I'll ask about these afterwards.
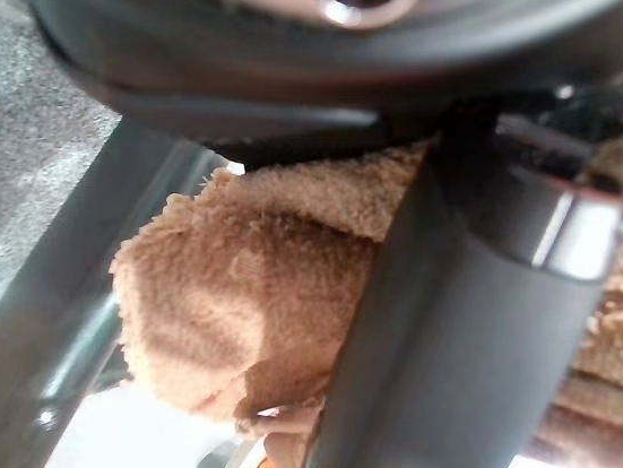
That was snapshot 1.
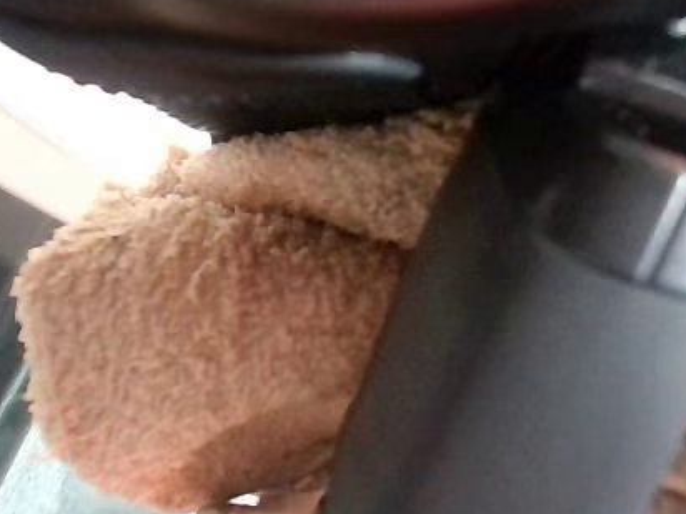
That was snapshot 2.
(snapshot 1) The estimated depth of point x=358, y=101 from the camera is 6 cm.
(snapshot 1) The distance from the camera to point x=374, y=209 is 7 cm.
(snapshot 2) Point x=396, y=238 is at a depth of 7 cm.
